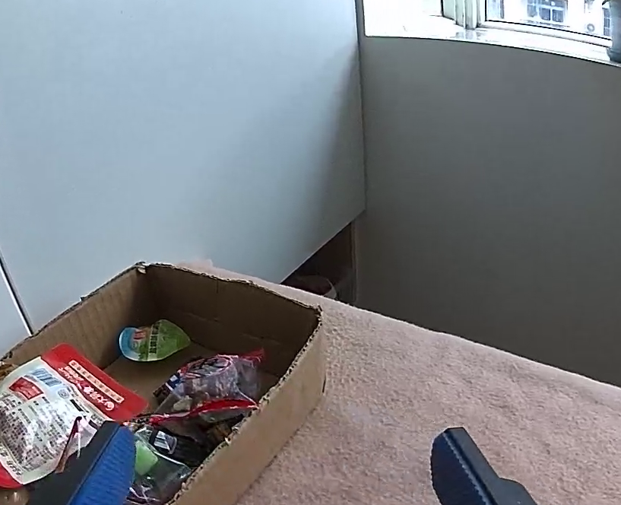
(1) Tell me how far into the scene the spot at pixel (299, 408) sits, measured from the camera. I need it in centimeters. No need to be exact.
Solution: 26 centimeters
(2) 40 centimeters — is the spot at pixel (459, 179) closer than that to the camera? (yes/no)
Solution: no
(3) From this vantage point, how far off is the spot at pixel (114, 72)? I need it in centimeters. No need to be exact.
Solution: 36 centimeters
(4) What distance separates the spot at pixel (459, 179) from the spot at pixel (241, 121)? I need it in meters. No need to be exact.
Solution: 0.38 meters
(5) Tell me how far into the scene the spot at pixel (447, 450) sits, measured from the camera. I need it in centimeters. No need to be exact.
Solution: 10 centimeters
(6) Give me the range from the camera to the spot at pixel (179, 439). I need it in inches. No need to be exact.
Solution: 8 inches
